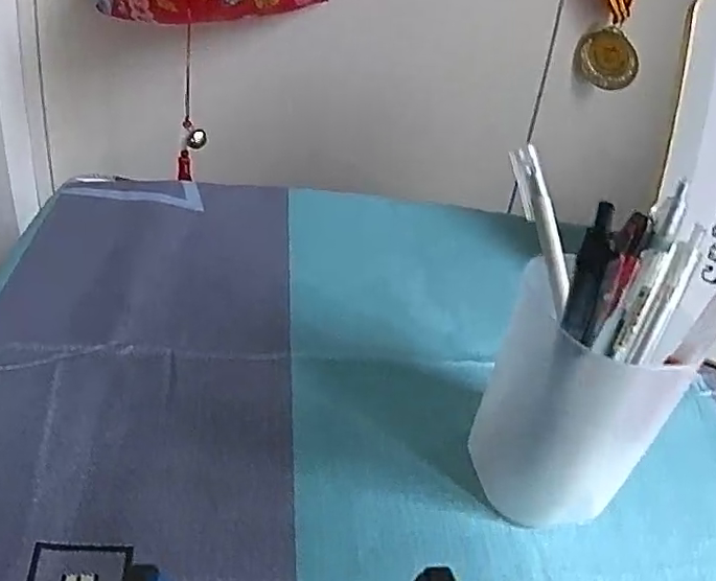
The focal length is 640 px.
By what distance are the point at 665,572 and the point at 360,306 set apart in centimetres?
21.3

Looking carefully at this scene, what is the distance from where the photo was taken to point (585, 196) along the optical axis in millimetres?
713

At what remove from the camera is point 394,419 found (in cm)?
29.3

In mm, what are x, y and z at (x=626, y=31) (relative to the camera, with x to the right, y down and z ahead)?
(281, -283, 597)

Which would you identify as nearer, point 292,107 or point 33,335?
point 33,335

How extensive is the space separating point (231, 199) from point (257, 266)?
9.2 centimetres

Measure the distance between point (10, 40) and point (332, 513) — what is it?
0.581m

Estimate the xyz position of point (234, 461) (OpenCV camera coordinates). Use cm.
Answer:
(-5.2, 7.1, 25.8)

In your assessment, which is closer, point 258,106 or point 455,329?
point 455,329

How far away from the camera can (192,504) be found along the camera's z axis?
0.777ft

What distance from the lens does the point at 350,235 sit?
0.427 m

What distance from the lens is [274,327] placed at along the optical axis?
33.5 centimetres

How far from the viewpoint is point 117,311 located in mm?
327

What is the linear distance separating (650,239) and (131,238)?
11.77 inches

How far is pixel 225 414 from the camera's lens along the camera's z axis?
279mm

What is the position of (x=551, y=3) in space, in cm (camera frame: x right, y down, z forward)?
(19.7, -29.8, 58.7)

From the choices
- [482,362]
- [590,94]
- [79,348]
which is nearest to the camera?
[79,348]

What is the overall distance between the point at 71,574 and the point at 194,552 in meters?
0.048

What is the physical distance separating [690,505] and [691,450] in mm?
40

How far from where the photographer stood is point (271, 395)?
293 millimetres

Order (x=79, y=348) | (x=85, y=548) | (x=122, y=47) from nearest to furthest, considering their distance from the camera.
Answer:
(x=85, y=548)
(x=79, y=348)
(x=122, y=47)

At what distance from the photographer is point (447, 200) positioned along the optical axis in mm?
713

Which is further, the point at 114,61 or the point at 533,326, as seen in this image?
the point at 114,61
